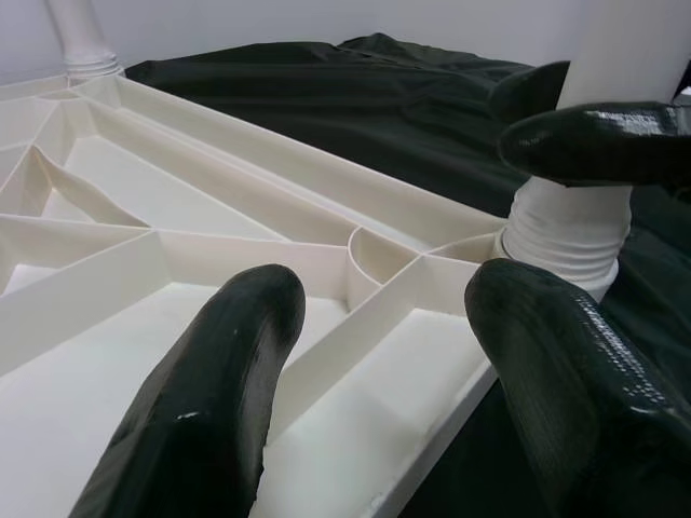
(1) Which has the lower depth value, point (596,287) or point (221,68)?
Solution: point (596,287)
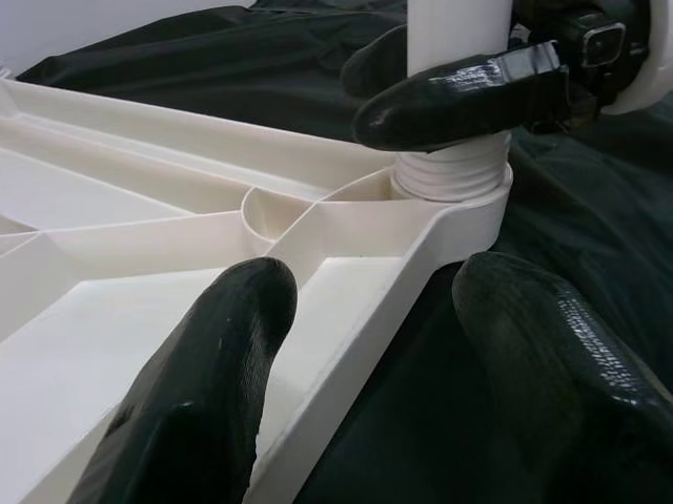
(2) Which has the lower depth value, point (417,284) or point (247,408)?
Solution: point (247,408)
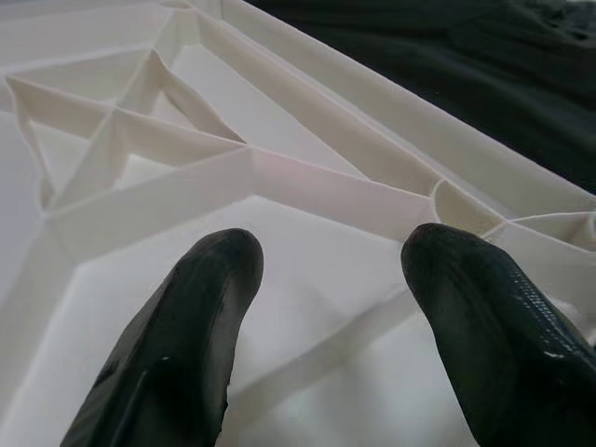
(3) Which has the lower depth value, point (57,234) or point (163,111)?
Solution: point (57,234)
